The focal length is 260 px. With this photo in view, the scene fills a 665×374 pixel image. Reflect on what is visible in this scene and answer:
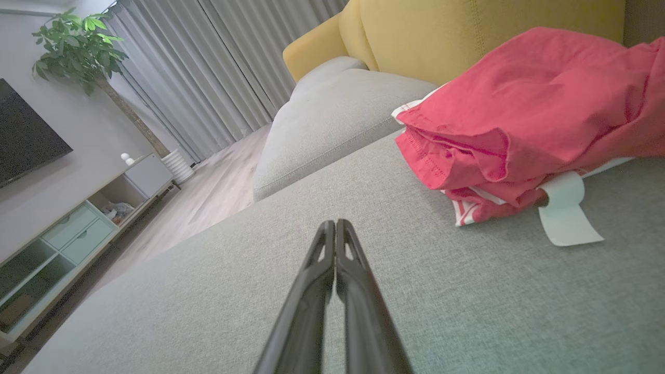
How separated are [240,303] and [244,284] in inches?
0.93

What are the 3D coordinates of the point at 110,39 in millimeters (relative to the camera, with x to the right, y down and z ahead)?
(-2340, -1773, 2560)

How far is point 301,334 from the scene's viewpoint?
6.0 centimetres

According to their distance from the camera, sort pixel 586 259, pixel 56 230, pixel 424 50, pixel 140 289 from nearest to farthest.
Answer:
pixel 586 259 < pixel 140 289 < pixel 424 50 < pixel 56 230

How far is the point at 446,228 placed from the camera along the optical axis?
19.8cm

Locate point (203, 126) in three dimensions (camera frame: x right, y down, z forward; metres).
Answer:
(-1.824, -1.148, 3.592)

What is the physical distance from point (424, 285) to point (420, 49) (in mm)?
742

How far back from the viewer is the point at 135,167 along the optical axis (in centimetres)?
243.3

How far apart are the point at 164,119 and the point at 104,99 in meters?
0.785

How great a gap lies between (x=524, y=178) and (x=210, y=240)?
401 millimetres

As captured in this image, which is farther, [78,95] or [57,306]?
[78,95]

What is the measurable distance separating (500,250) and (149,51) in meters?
4.261

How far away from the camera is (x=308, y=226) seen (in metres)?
0.286

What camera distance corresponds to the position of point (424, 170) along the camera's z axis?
210 millimetres

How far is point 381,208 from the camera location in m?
0.252

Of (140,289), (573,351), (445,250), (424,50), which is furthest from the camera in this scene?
(424,50)

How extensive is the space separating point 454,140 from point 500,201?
5.1 cm

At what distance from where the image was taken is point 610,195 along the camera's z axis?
0.520ft

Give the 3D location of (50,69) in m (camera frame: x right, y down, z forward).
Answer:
(-2.669, -1.304, 2.247)

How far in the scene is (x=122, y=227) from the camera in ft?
6.802

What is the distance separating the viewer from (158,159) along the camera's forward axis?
2739 millimetres

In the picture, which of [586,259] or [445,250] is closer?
[586,259]
